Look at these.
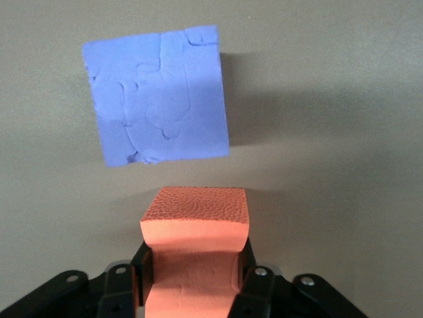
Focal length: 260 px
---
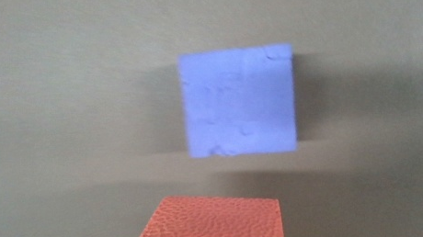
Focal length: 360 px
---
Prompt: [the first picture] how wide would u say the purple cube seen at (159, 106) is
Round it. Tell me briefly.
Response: About 6 centimetres across.

